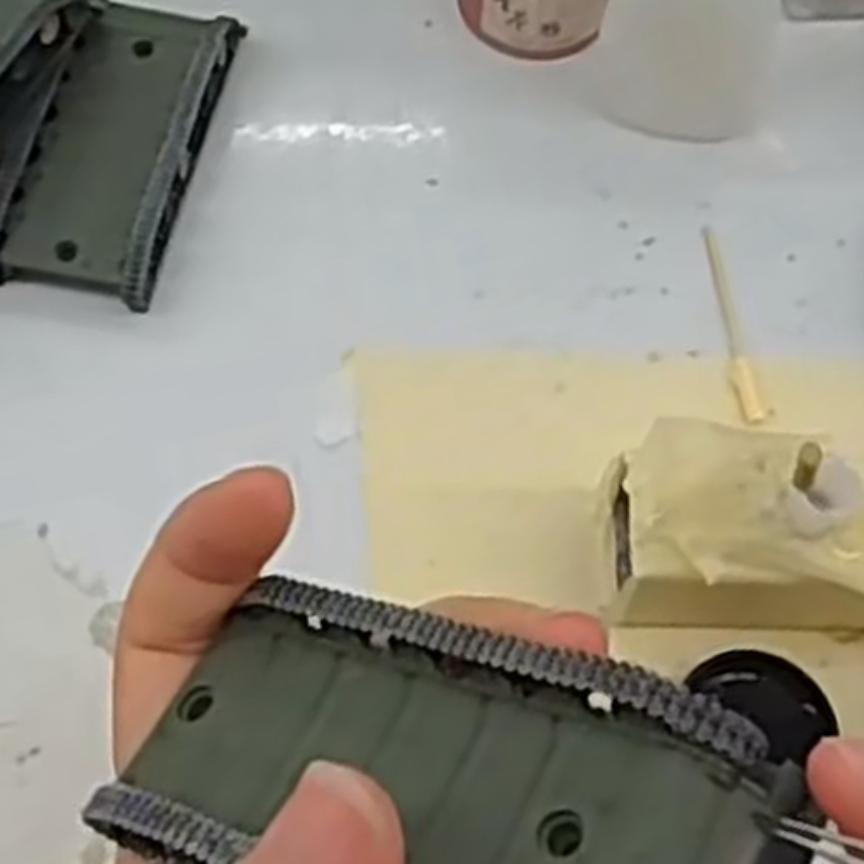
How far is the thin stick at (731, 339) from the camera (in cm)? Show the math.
Edge pixels: (702, 234), (758, 426)
Real span ≈ 5.1 cm
Apparent span = √((758 - 702)² + (426 - 234)²) = 200 px
Focal length ≈ 1350 px
Distance from the camera = focal length · real span / apparent span = 1350 · 5.1 / 200 = 34.4 cm
